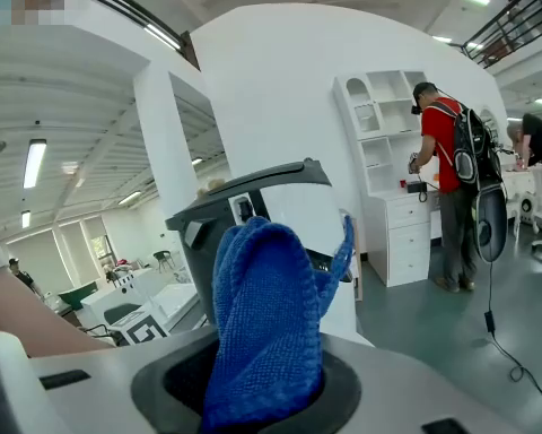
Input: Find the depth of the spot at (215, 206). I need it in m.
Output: 0.575 metres
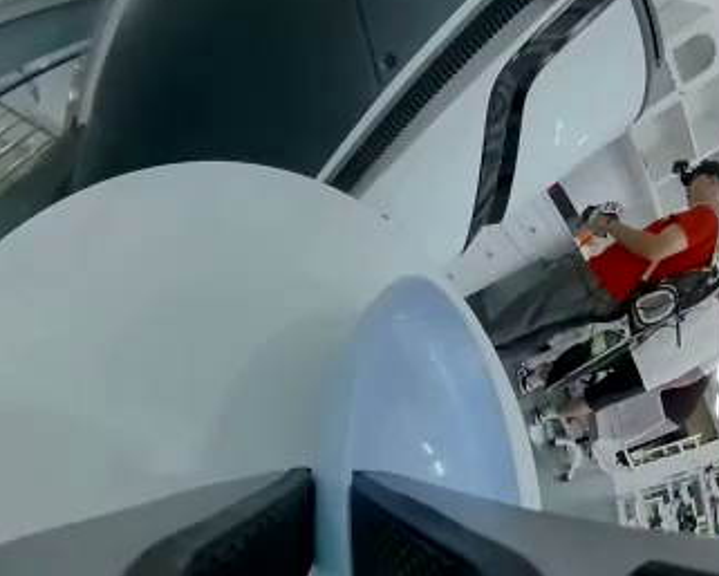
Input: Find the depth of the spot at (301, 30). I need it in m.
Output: 0.306 metres
